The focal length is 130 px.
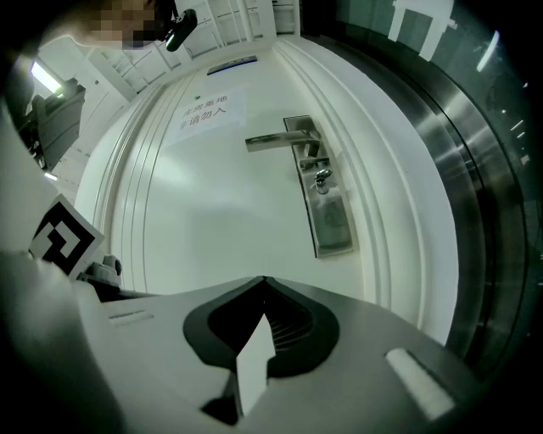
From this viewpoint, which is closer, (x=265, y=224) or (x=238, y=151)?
(x=265, y=224)

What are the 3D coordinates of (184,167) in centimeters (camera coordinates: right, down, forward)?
(-23.3, -12.4, 29.9)

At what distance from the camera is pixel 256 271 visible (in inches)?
8.64

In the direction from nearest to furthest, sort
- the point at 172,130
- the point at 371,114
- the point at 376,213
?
the point at 376,213, the point at 371,114, the point at 172,130

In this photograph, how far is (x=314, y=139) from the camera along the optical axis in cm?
19.4

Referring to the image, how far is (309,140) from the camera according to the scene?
19.6cm

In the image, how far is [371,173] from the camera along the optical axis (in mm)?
190

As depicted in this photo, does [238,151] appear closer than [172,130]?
Yes

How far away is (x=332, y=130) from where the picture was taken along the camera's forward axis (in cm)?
23.3

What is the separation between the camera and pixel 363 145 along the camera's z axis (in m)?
0.201

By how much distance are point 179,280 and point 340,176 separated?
0.409m

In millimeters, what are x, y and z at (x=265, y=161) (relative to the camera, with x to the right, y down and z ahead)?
(-11, -113, 267)

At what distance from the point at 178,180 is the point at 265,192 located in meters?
0.244

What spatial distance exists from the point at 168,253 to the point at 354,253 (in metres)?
0.400

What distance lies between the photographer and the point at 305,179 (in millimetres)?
234

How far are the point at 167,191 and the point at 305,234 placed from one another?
1.190ft

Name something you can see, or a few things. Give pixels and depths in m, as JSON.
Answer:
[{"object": "key", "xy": [321, 180], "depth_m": 0.227}, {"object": "plate", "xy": [330, 208], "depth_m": 0.215}, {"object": "handle", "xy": [279, 141], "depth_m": 0.198}]

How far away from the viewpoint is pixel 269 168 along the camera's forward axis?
26.2 centimetres
